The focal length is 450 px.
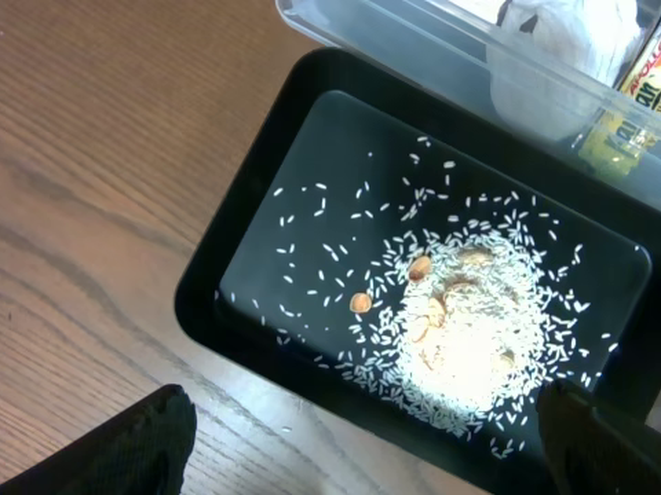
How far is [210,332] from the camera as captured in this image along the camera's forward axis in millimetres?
271

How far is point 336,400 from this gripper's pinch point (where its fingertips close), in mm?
187

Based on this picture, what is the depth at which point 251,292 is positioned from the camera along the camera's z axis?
0.293 meters

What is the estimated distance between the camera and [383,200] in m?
0.289

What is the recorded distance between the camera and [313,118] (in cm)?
29.3

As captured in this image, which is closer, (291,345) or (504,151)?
(504,151)

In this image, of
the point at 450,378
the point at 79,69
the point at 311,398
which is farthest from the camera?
the point at 79,69

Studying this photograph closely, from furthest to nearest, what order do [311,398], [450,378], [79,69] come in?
[79,69]
[450,378]
[311,398]

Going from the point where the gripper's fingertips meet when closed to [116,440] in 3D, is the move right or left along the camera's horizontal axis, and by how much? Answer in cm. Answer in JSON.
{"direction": "left", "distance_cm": 4.0}

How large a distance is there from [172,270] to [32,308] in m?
0.096

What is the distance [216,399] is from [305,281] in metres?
0.096

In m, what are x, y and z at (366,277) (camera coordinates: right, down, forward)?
(0.024, 0.019, 0.288)

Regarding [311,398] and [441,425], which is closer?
[311,398]

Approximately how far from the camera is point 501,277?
0.281 metres

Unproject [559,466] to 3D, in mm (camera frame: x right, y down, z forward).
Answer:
(41, 39, 77)

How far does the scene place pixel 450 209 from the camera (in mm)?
286

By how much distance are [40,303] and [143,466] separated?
0.893ft

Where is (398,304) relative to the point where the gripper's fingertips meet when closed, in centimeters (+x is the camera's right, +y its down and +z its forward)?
(3.8, 0.3, 19.1)

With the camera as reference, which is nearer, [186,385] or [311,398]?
[311,398]

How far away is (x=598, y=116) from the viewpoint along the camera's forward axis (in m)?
0.206

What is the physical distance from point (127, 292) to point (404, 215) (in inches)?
7.38

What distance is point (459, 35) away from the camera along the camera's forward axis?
202mm

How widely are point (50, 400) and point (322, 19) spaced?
302 millimetres

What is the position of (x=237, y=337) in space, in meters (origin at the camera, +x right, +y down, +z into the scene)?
(-0.058, 0.057, 0.286)

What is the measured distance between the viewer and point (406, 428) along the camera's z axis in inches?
11.01

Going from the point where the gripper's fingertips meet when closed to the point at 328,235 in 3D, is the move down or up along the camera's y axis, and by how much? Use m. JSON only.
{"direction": "up", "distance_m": 0.041}

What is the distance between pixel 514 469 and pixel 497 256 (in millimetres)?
138
